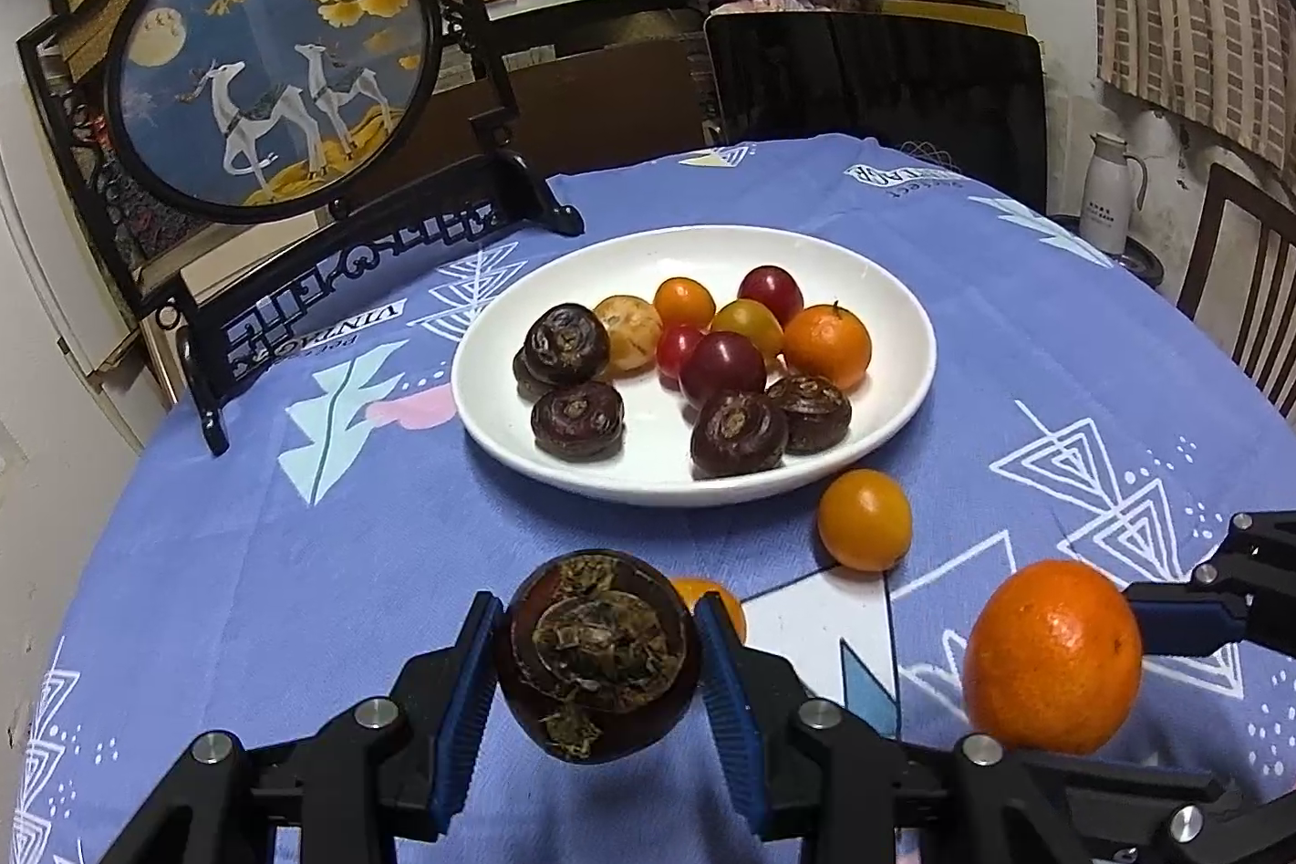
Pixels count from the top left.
Listing them right to left as the camera sees them, which should I name first, the large orange at (824,340) or the dark brown fruit at (596,650)? Answer in JSON.
=> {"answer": "the large orange"}
In a photo editor, should I drag the large orange at (824,340) right or left to bring it horizontally closer to the dark brown fruit at (596,650)? Answer in JSON.
=> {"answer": "left"}
